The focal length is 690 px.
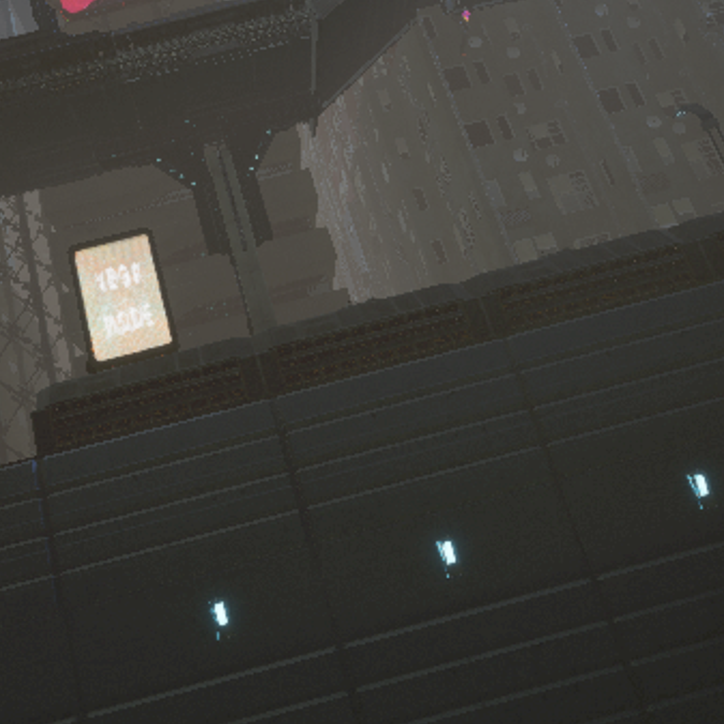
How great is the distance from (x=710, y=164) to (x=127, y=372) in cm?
2861

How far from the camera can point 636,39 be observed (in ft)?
117

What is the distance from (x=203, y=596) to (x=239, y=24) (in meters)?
16.7

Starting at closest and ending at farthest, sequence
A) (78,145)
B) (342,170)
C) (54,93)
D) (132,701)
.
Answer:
1. (132,701)
2. (54,93)
3. (78,145)
4. (342,170)

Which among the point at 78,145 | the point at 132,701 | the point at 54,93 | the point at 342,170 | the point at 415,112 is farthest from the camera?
the point at 342,170

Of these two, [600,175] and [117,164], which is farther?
[600,175]

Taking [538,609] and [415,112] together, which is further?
[415,112]

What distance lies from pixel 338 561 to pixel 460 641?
125 inches

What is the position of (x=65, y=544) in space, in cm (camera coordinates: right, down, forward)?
(-705, 434, 1524)

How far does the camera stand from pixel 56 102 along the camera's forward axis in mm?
20481

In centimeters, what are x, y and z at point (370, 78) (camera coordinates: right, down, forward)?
(15, -1627, 4098)

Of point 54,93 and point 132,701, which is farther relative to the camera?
point 54,93

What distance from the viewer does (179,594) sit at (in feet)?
50.5

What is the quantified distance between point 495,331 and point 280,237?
51.8 ft

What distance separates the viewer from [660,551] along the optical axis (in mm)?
16908

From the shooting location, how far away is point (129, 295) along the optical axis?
28.6 m

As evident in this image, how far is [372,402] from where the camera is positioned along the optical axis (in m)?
17.1

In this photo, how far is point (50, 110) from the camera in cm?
2069

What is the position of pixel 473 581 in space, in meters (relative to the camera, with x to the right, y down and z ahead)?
(2.46, 5.10, 16.23)

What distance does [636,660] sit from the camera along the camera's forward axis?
15951 mm

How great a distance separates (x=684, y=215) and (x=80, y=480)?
26.8 m

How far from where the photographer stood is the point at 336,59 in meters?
24.4

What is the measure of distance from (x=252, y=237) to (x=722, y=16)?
86.3 ft
